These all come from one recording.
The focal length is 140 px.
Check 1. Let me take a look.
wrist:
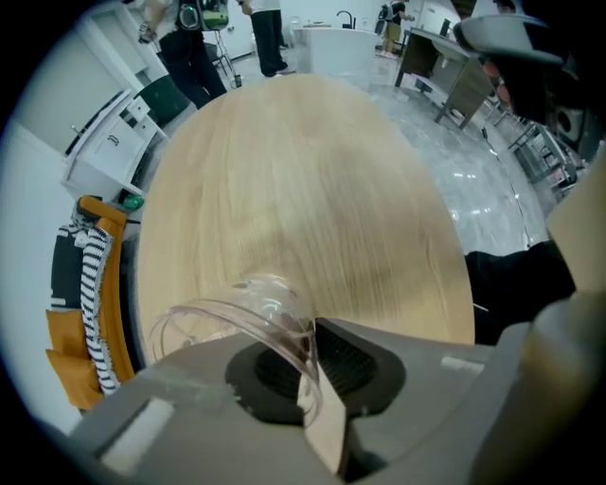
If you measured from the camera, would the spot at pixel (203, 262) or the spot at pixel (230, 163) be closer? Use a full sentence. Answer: Checking the spot at pixel (203, 262) against the spot at pixel (230, 163), the one with less depth is the spot at pixel (203, 262).
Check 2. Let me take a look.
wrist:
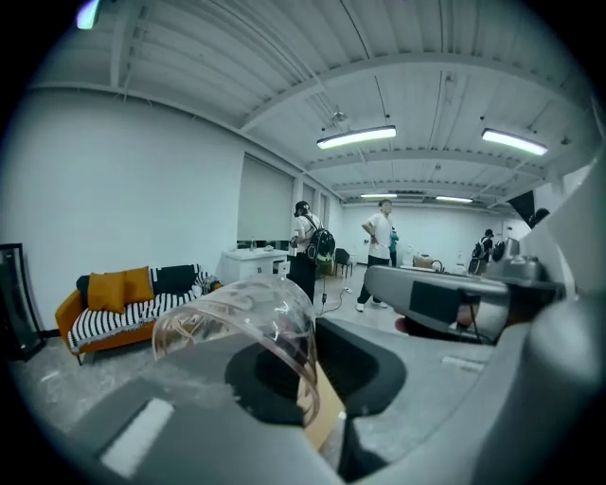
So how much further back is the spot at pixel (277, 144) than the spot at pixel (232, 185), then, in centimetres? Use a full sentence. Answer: Relative to the camera, the spot at pixel (277, 144) is deeper than the spot at pixel (232, 185) by 37.5 centimetres.
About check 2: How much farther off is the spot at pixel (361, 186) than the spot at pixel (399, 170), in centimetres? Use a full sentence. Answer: The spot at pixel (361, 186) sits deeper in the scene than the spot at pixel (399, 170), by 109.9 centimetres.
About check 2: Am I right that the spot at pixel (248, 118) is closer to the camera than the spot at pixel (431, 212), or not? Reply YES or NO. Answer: YES.
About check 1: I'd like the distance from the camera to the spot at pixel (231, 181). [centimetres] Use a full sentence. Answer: The camera is separated from the spot at pixel (231, 181) by 17.9 centimetres.
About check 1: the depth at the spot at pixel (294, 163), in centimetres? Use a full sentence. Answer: From the look of it, the spot at pixel (294, 163) is 17.4 centimetres from the camera.
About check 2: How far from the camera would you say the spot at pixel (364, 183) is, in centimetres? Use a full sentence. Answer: The distance from the camera to the spot at pixel (364, 183) comes out to 390.8 centimetres.
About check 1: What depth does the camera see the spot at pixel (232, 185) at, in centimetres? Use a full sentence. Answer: The range from the camera to the spot at pixel (232, 185) is 17.7 centimetres.
